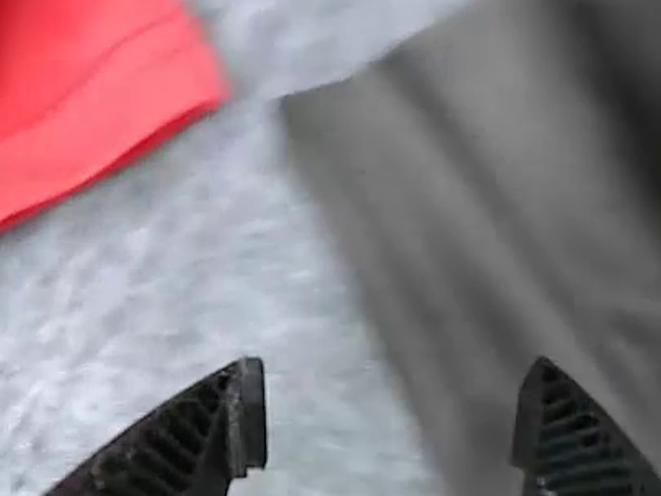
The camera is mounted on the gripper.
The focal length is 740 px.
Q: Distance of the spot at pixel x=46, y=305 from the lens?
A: About 146 mm.
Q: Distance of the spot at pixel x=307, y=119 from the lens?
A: About 144 mm.
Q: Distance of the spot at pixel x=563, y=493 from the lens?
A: About 95 mm.
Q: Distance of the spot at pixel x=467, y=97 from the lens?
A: About 147 mm.
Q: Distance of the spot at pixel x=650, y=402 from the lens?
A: About 162 mm.
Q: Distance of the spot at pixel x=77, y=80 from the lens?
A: About 135 mm.
